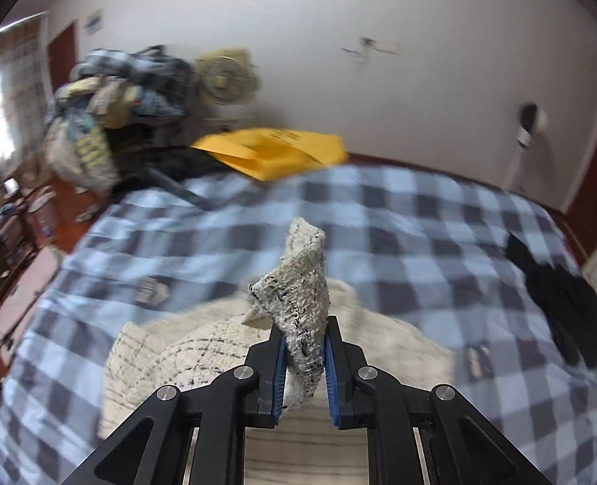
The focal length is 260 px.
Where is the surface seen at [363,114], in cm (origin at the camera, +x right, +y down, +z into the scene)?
(45.7, -91.7, 161.5)

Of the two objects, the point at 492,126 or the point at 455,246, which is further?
the point at 492,126

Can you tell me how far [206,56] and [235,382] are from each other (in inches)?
72.08

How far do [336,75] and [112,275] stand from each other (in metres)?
1.704

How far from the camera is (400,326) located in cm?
40.4

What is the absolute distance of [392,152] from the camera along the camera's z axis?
1751 mm

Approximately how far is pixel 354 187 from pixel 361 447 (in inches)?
24.20

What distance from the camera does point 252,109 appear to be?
5.495ft

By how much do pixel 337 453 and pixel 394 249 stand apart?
0.436 meters

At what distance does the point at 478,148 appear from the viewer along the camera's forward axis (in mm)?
1512

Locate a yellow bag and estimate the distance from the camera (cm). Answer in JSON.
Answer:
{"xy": [273, 150], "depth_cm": 73.4}

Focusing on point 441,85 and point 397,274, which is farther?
point 441,85

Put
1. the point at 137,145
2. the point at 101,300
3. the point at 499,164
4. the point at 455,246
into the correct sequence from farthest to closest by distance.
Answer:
the point at 499,164
the point at 137,145
the point at 455,246
the point at 101,300

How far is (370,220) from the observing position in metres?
0.607

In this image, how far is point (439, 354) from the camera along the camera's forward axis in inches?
14.10

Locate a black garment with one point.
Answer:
(563,300)

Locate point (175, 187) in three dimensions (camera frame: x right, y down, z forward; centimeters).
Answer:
(-36.5, -16.6, 68.4)

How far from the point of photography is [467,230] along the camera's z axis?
0.616 meters

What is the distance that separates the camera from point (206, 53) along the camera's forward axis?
4.022ft
